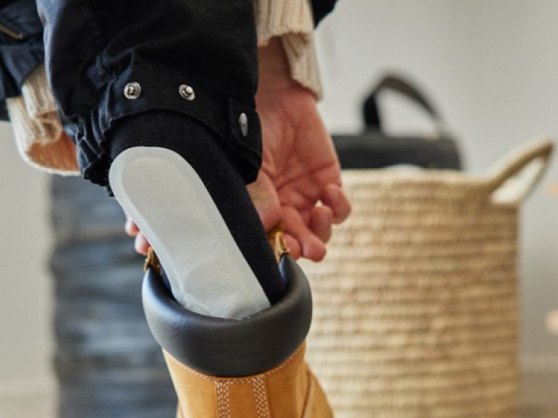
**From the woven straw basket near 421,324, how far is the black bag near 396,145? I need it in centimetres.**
21.5cm

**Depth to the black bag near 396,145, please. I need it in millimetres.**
1619mm

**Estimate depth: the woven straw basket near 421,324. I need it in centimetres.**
150.5cm

